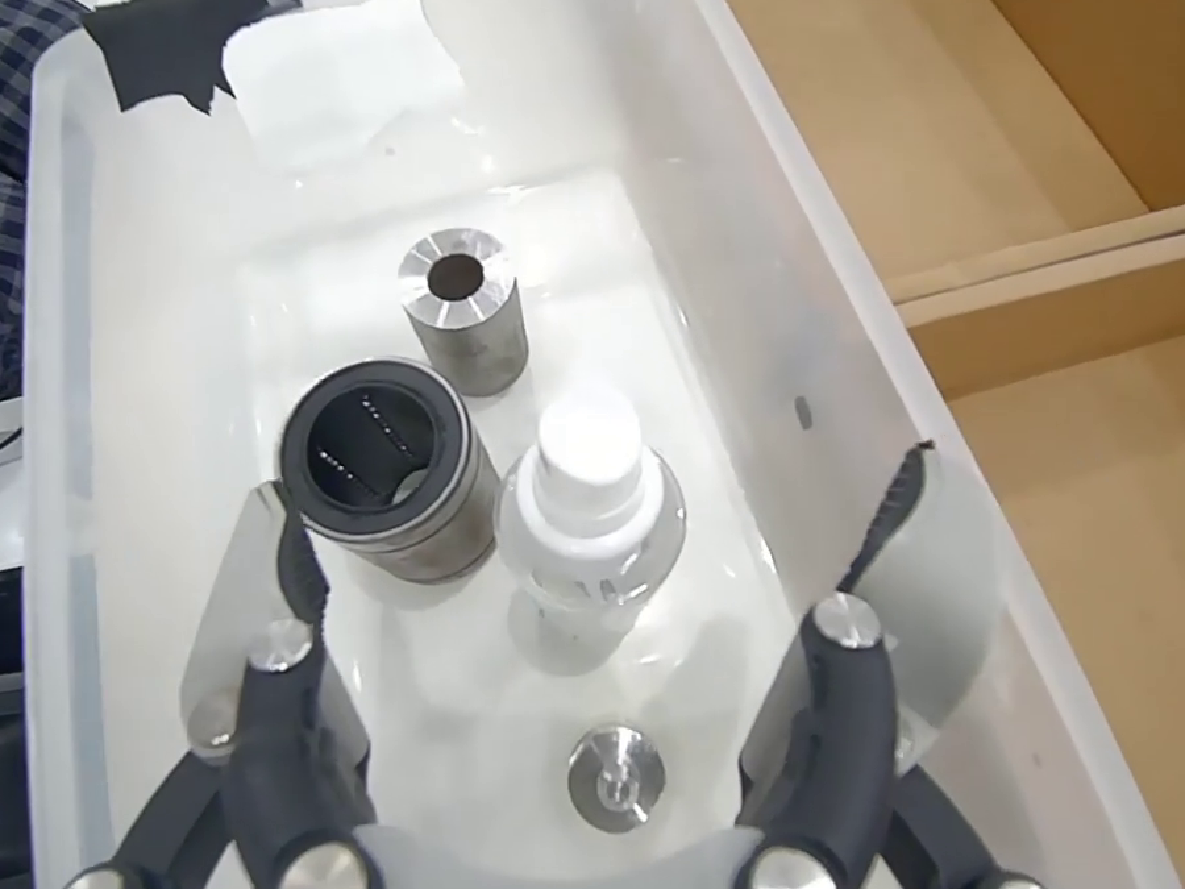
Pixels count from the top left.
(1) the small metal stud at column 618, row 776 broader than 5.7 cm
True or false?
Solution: false
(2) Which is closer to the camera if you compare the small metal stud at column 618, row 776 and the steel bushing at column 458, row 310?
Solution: small metal stud
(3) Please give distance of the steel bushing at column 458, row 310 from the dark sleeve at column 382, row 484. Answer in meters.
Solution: 0.064
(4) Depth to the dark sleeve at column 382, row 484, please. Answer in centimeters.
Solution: 21.1
